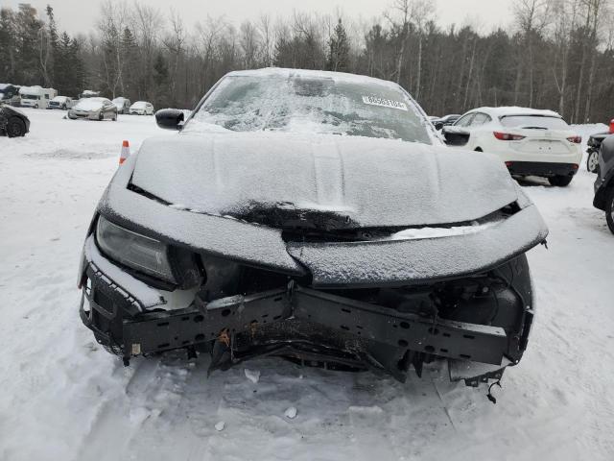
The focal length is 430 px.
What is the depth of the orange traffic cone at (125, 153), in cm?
582.0
